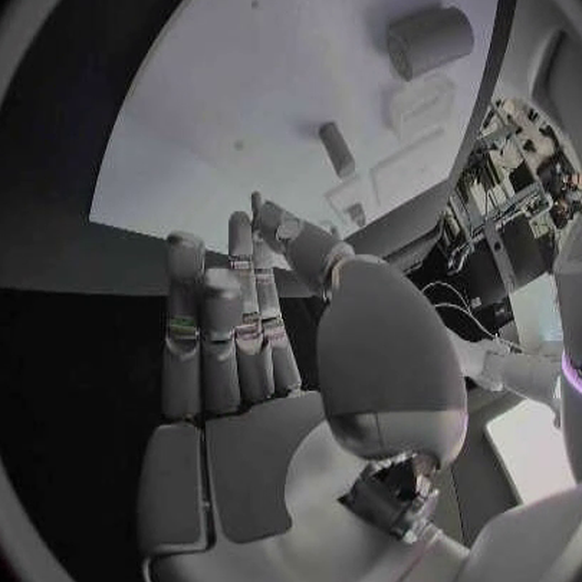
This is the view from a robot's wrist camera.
Distance from camera to the surface at (447,119) minus distance to the surface at (351,85): what is it? Measure in centimetres. Leave out the unit. 3.5
Give me the depth of the surface at (196,197). Measure in centimetres. Leave out the unit. 16.7
The surface at (408,130) and the surface at (137,199): which one is nearer to the camera? surface at (137,199)
Estimate the true distance between the surface at (447,119) and the surface at (160,207). Measure in centimetres. Leave out the unit. 33.2
If I'm looking through this camera, how far away is the surface at (451,203)? Measure in centimetres. Leave out the unit. 83.5
Need depth of the surface at (160,207) from the camera. Measure in centimetres. Leave out the unit. 15.4
The surface at (451,203) and the surface at (408,130): distance? Measure in centimetres. Leave out the unit. 107.6
